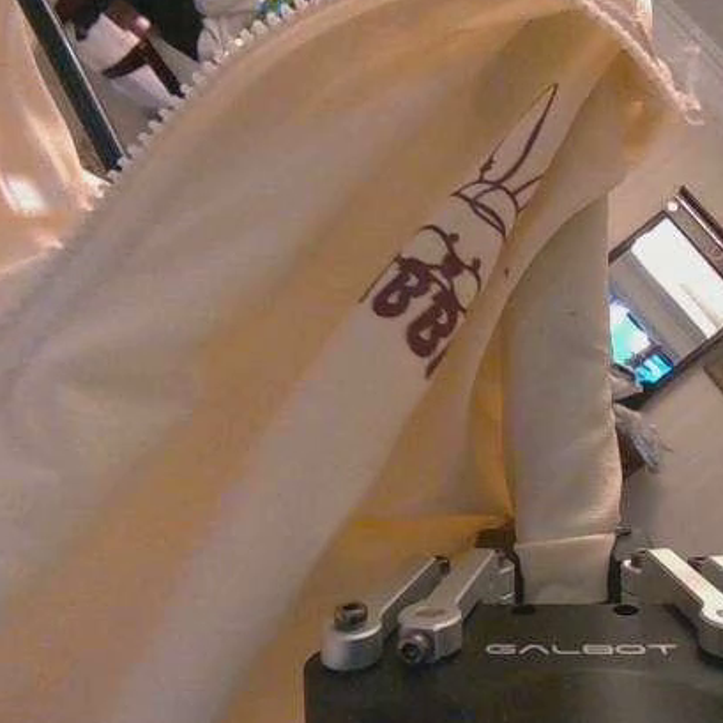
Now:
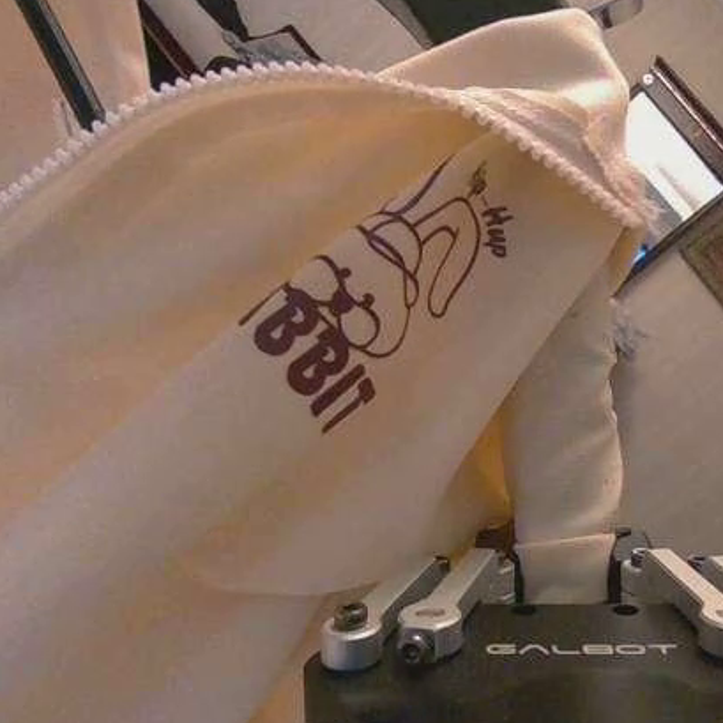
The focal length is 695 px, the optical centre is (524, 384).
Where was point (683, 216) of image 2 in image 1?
[707, 334]
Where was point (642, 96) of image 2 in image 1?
[667, 222]
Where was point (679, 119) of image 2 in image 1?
[703, 244]
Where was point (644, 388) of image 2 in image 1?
[669, 501]
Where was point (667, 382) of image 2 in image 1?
[692, 496]
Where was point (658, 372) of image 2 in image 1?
[683, 485]
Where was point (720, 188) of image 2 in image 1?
out of view
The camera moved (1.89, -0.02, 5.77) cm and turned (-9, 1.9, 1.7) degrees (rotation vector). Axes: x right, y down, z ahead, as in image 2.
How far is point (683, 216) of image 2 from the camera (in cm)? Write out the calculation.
In image 1: (707, 334)
Lens distortion: small
Without the rotation = (707, 334) rotated by (9, -1.9, -1.7) degrees = (683, 218)
Parallax in y = 218 - 216 = 2 px, too small to triangulate
Estimated depth ≈ 333.8 cm
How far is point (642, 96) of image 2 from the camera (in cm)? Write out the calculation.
In image 1: (667, 222)
Lens distortion: small
Without the rotation = (667, 222) rotated by (9, -1.9, -1.7) degrees = (643, 99)
Parallax in y = 99 - 96 = 3 px, too small to triangulate
Estimated depth ≈ 327.2 cm
